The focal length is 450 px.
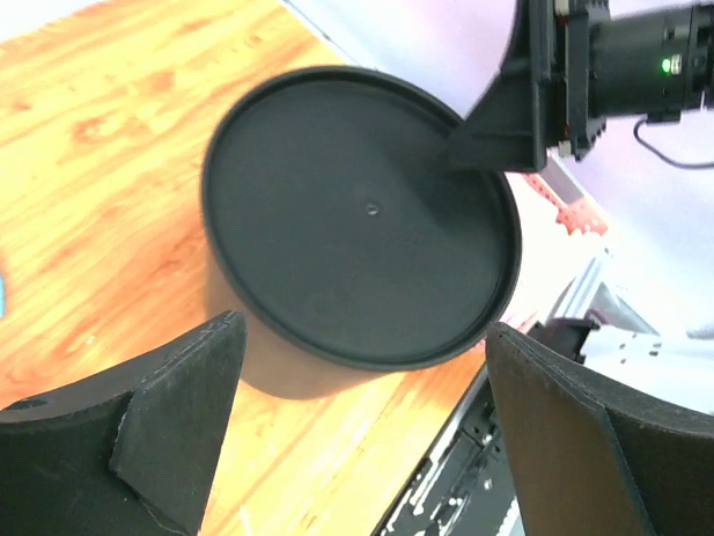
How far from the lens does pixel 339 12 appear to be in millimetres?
760

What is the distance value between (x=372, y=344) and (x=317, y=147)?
5.80 inches

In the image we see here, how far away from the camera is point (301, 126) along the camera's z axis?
13.03 inches

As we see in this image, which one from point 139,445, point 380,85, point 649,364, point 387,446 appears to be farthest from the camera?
point 387,446

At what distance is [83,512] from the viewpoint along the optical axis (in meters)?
0.07

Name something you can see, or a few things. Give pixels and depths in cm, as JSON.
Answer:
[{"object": "container", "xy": [359, 215], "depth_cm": 32.3}]

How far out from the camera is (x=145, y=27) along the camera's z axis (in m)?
0.62

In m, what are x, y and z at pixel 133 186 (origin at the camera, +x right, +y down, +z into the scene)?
(-0.262, -0.095, 0.533)

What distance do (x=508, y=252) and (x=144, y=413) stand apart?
0.30 metres

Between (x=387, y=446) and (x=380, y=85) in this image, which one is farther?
(x=387, y=446)

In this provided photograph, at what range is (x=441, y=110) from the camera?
1.197 ft

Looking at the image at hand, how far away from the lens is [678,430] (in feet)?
0.20

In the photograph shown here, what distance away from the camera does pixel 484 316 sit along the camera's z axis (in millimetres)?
322

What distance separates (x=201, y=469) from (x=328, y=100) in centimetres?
29.4

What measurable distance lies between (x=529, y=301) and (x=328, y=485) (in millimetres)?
325

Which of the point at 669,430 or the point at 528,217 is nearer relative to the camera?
the point at 669,430

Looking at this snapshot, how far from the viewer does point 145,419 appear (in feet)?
0.28

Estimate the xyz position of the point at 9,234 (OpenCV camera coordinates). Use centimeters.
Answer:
(-36.2, -3.5, 47.3)
